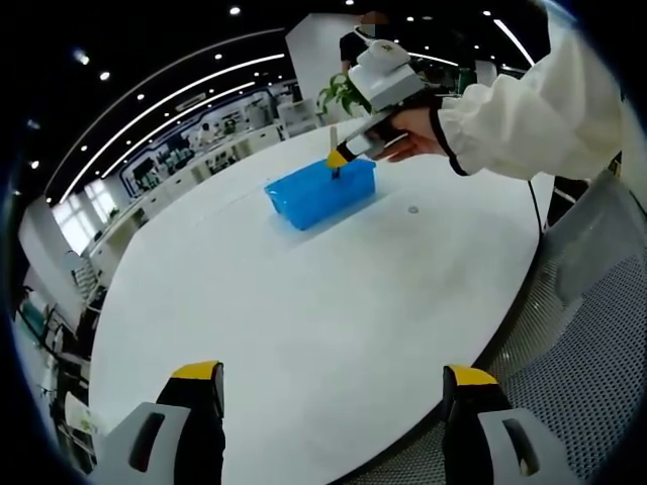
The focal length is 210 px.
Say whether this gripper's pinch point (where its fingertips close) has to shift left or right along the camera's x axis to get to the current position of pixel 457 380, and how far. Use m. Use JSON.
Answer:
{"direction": "right", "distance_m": 0.055}

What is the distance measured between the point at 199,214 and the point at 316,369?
555mm

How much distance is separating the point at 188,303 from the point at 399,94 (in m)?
0.382

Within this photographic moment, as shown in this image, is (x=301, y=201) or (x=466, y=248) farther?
(x=301, y=201)

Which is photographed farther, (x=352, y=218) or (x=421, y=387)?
(x=352, y=218)

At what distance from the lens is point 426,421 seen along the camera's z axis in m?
0.113

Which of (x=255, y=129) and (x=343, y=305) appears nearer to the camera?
(x=343, y=305)

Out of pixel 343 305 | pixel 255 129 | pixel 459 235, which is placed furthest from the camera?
pixel 255 129

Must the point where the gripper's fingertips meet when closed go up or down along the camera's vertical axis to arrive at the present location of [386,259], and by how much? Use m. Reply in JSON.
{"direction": "up", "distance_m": 0.060}

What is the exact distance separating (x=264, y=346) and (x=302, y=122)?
2824 millimetres

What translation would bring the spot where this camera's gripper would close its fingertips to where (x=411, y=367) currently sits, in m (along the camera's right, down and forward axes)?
(0.058, 0.028, 0.033)

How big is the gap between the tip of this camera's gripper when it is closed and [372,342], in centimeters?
6.6

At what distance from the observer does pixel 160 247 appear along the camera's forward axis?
45.0 cm

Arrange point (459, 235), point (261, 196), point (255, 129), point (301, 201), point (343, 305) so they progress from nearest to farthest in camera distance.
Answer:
point (343, 305), point (459, 235), point (301, 201), point (261, 196), point (255, 129)

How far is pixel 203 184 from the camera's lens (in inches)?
31.43

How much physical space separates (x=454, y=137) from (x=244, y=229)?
0.360 meters

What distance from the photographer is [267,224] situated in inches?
14.11

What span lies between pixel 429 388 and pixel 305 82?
3465 millimetres

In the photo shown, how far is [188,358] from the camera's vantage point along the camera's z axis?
0.634ft

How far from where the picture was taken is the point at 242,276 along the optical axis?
0.275 meters

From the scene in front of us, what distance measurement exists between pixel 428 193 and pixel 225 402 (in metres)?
0.399

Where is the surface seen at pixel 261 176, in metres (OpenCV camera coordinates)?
(-0.224, -0.256, 0.586)

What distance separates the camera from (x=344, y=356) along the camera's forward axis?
17.0cm

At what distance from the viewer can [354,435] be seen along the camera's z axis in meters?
0.119

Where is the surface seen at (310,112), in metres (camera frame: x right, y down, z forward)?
(-0.316, -1.923, 2.279)

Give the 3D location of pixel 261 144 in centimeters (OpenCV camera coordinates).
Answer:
(-89.0, -139.3, 219.1)

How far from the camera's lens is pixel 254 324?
21.3 centimetres
